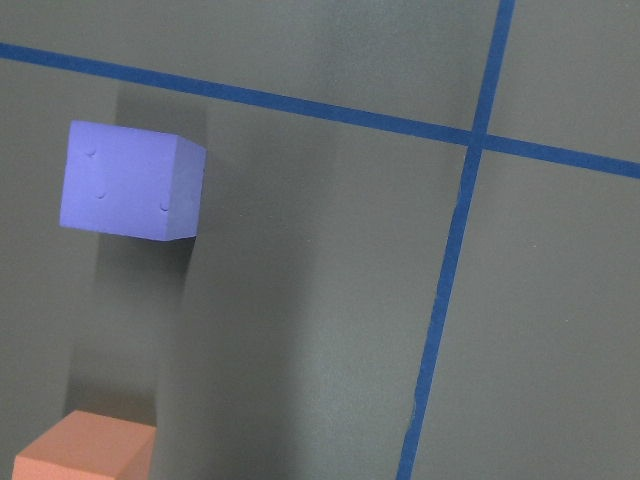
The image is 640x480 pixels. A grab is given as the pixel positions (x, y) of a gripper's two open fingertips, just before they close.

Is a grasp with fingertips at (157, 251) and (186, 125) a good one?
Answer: Yes

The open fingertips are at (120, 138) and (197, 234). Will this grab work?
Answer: No

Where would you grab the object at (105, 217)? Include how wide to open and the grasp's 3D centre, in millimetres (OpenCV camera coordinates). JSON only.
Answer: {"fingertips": [[97, 240], [182, 125]], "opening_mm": 90, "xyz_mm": [-112, -34, 286]}

